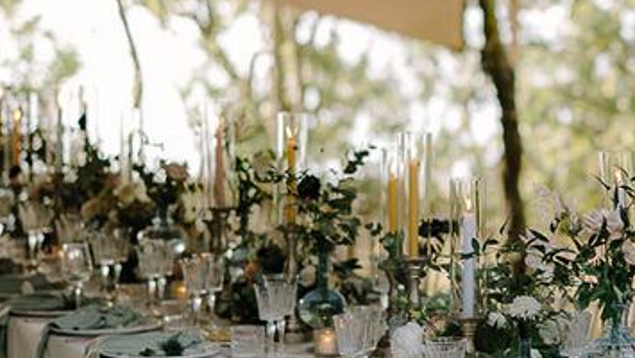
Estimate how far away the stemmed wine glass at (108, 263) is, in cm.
568.0
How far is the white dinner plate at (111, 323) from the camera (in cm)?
523.4
